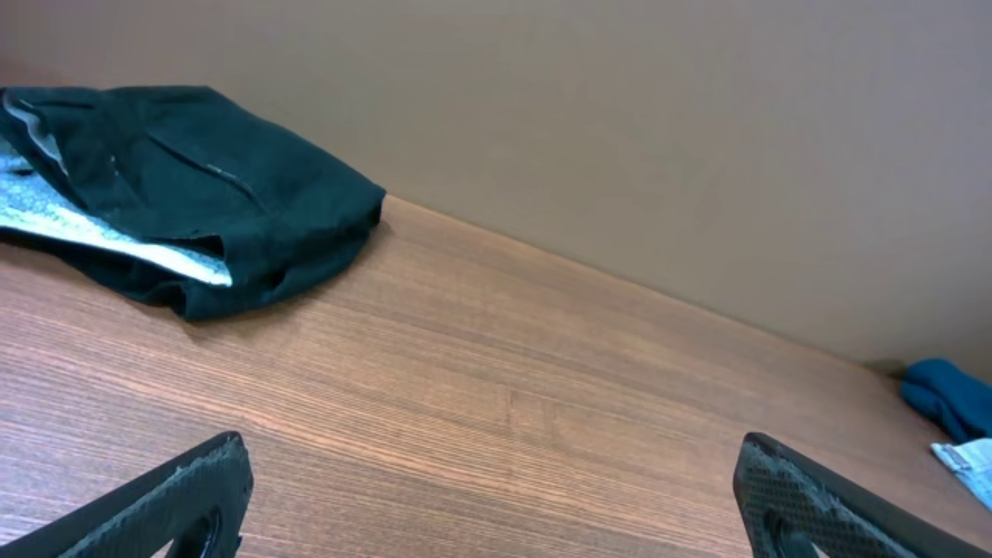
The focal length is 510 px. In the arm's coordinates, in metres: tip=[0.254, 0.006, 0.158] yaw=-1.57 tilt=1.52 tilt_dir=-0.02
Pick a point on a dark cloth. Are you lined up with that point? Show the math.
Dark cloth: pixel (202, 179)
Spot straight below the gripper: below the image
Offset right in the image: about -0.202 m
Offset up in the image: about 0.320 m
Image right, in the arm's axes = (cos(yaw), sin(yaw)) = (cos(-1.57), sin(-1.57)) = (0.001, -1.000)
Image up, in the arm's axes = (-sin(yaw), cos(yaw)) = (1.000, 0.001)
Move = offset right * image right + offset up * image up = -0.202 * (0.001, -1.000) + 0.320 * (1.000, 0.001) = (0.320, 0.202) m
New position = tip + move = (0.254, 0.006) + (0.320, 0.202) = (0.574, 0.208) m
Distance to move = sqrt(0.320^2 + 0.202^2) = 0.378 m
Lined up (within 0.02 m)? 0.378 >= 0.02, so no
